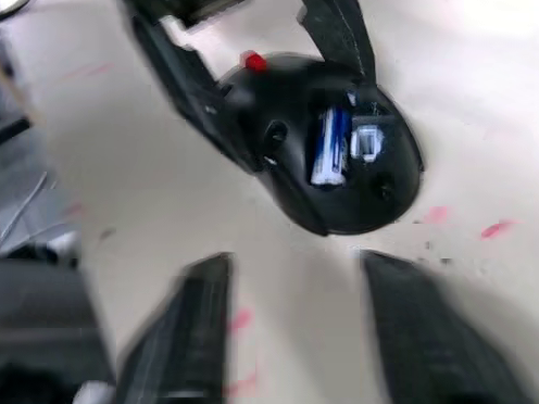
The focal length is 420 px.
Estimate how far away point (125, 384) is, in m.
0.064
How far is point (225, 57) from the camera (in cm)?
23.8
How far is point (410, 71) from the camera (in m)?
0.198
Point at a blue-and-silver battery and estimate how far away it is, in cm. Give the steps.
Position in the image: (336, 121)
Edges: (316, 145), (347, 148)
Apparent size = sqrt((347 - 316)^2 + (148 - 145)^2) = 31 px
Real size ≈ 1.1 cm
Depth = focal length * real size / apparent size = 420 * 1.1 / 31 = 14.9 cm
